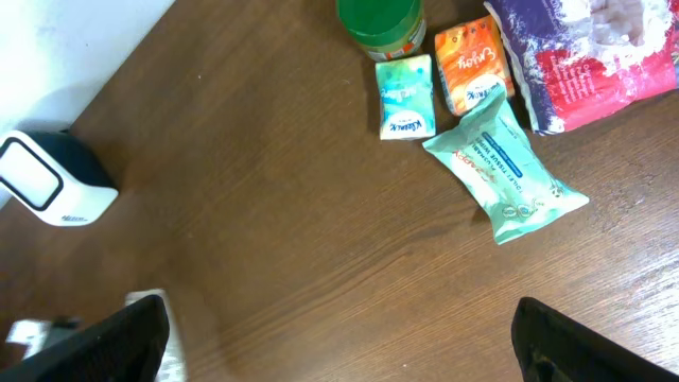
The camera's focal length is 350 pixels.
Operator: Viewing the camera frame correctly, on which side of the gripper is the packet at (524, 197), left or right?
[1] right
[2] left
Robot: [1]
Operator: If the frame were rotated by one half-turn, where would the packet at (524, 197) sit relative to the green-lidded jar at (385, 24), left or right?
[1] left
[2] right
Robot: [1]
